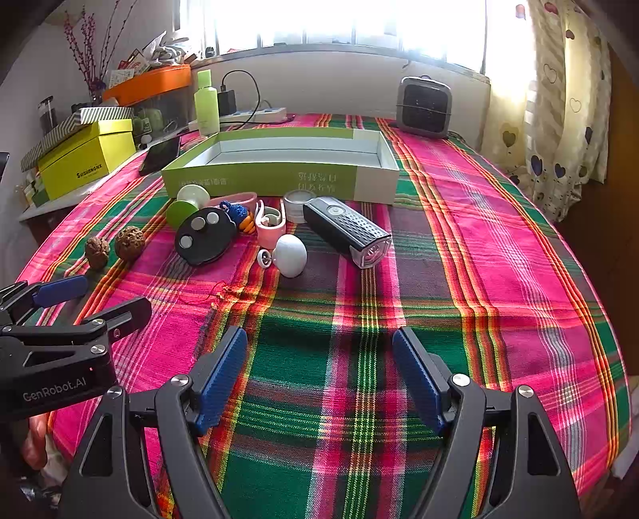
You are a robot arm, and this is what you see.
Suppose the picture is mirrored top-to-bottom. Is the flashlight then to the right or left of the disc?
right
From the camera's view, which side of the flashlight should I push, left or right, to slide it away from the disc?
left
